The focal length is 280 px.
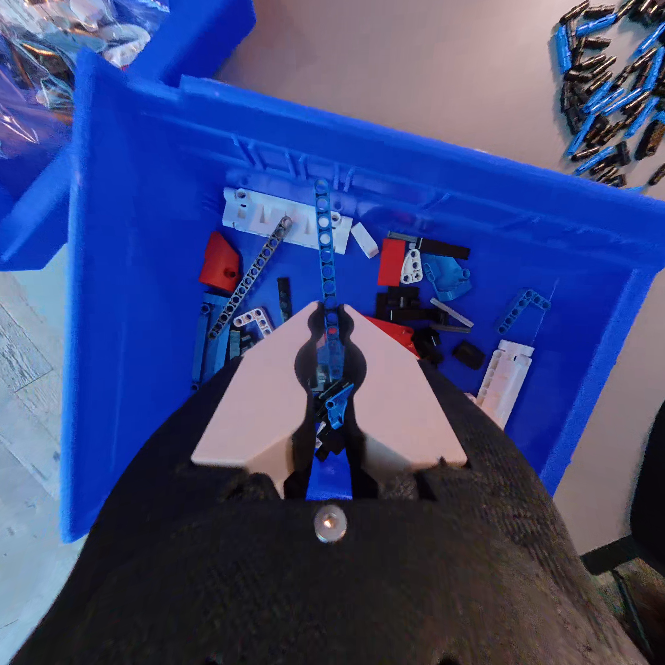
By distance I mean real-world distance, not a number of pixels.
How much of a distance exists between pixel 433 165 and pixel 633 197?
77 millimetres

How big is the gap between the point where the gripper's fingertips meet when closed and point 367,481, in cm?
12.7

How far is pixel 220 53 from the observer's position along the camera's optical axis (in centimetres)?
15.5

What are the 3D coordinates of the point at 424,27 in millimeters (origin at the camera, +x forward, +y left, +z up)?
(180, -59, 197)

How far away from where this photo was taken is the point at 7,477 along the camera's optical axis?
0.995 m

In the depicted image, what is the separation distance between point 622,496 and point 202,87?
0.426 meters

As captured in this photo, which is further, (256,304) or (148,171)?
(256,304)

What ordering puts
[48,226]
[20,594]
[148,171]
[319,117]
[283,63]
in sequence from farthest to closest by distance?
1. [20,594]
2. [283,63]
3. [48,226]
4. [148,171]
5. [319,117]

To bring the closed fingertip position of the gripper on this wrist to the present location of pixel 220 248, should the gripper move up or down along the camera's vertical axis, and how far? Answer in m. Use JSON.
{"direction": "up", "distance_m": 0.044}

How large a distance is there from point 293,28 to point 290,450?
0.251 m

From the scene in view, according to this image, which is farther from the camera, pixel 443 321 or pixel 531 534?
pixel 443 321

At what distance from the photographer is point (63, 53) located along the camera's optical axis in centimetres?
15.8

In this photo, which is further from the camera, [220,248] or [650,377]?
[650,377]

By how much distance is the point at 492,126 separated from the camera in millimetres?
194

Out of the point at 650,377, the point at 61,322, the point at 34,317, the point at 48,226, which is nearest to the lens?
the point at 48,226

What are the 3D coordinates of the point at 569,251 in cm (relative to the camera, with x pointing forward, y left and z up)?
(16.6, -14.1, 4.8)

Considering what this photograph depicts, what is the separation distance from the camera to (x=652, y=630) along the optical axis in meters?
1.130

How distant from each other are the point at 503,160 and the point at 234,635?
14.7 centimetres

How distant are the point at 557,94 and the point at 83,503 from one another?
1.236 ft

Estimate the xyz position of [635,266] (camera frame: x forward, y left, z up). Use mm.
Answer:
(165, -179, 39)

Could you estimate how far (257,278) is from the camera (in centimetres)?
20.6

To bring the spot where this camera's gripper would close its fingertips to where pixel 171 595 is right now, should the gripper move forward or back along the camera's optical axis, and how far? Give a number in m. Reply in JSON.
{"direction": "back", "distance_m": 0.111}

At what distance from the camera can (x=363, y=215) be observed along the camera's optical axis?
0.185 m

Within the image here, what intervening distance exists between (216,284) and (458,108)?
0.676 feet

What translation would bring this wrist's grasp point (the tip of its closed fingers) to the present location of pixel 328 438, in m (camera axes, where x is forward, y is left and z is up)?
(0.070, 0.003, -0.099)

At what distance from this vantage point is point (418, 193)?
13.5 cm

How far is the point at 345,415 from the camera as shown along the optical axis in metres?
0.220
